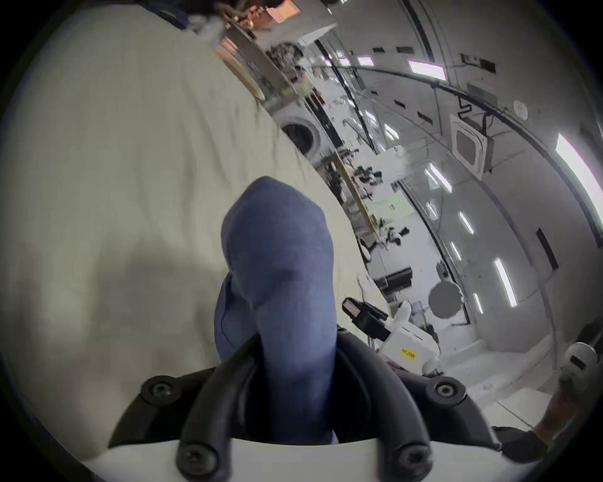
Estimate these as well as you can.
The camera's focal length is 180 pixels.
* **the surface at x=183, y=105 distance from viewpoint:** 0.22 meters
* **the surface at x=310, y=161 distance from viewpoint:** 1.59 meters
* **the surface at x=387, y=169 distance from viewpoint:** 6.25 meters
